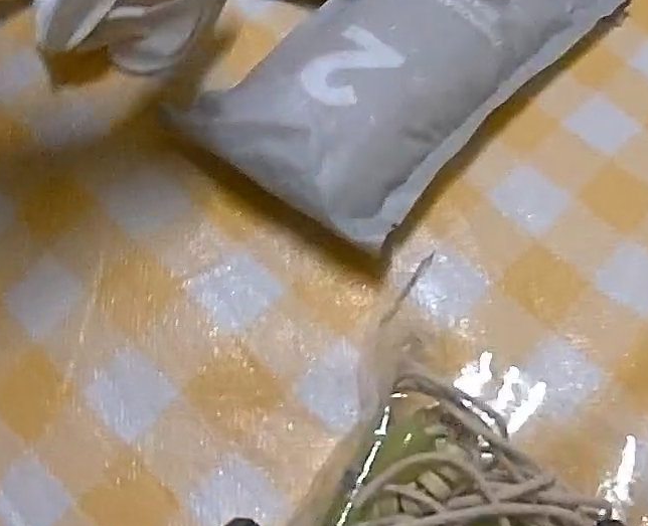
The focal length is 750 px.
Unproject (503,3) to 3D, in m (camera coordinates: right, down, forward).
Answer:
(0.055, -0.084, 0.225)

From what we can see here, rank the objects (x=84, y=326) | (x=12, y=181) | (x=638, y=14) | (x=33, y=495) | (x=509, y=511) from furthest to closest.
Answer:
(x=638, y=14) → (x=12, y=181) → (x=84, y=326) → (x=33, y=495) → (x=509, y=511)

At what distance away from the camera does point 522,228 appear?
8.18 inches

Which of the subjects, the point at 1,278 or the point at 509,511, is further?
the point at 1,278

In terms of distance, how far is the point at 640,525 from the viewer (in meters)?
0.165

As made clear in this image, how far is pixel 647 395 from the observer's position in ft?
0.594

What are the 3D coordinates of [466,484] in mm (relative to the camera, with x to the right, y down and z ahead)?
(29, 45, 146)

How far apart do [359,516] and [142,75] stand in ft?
0.518

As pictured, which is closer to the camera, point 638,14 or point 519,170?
point 519,170

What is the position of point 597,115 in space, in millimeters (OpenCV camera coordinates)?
(85, -49, 225)

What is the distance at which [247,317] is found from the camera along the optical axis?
198 mm

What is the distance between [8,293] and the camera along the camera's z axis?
0.673 ft

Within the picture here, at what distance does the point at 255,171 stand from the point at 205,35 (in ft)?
0.221

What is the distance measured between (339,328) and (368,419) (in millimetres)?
26

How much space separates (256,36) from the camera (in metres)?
0.240

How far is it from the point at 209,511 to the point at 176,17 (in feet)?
0.490

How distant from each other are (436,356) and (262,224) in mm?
61

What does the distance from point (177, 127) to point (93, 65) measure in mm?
50

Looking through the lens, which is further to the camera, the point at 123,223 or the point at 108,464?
the point at 123,223

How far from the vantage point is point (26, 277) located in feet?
0.679

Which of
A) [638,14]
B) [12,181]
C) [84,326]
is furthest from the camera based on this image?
[638,14]

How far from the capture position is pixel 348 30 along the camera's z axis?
21.6 centimetres

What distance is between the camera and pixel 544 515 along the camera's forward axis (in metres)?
0.143
